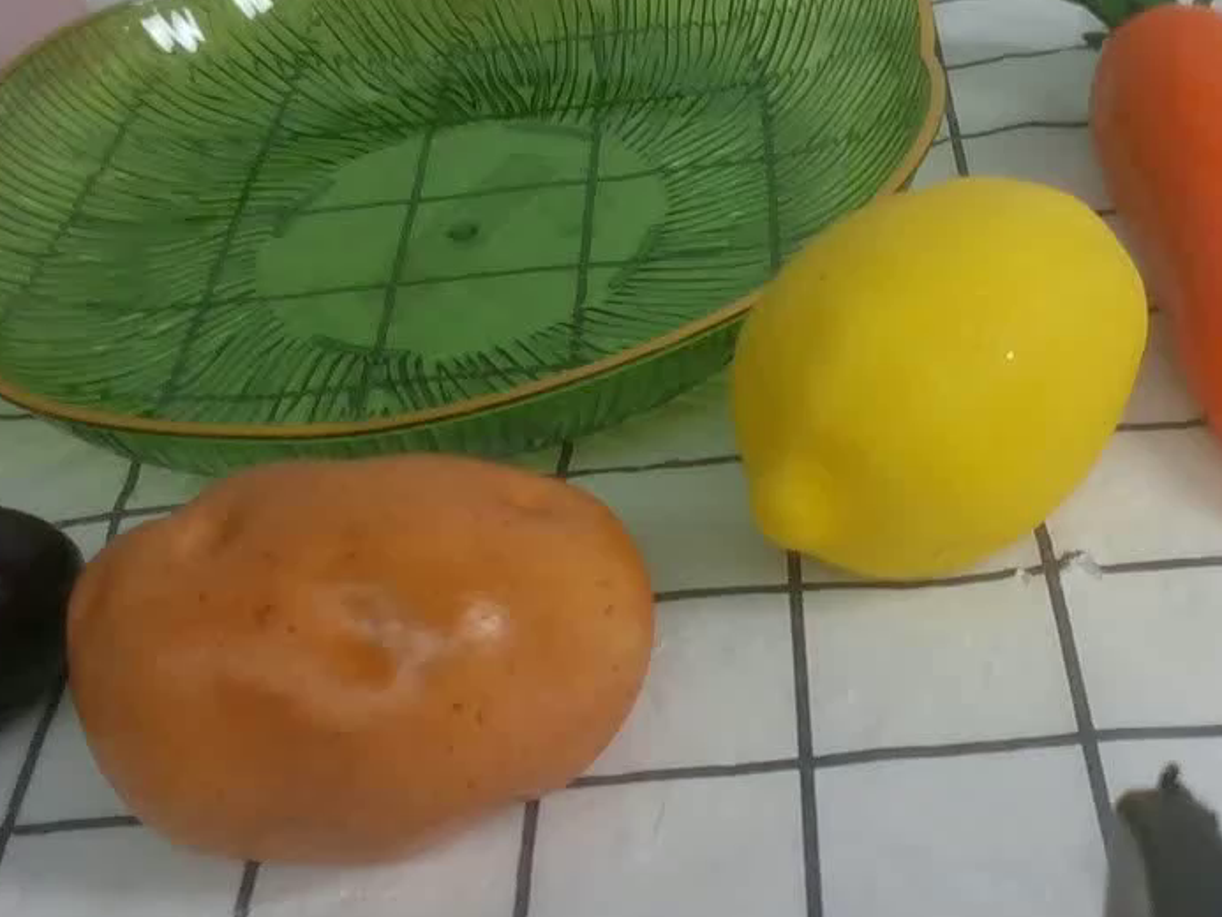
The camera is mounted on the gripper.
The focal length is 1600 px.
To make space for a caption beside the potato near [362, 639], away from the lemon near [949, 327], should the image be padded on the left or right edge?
Left.
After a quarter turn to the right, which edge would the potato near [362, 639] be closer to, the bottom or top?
Top.
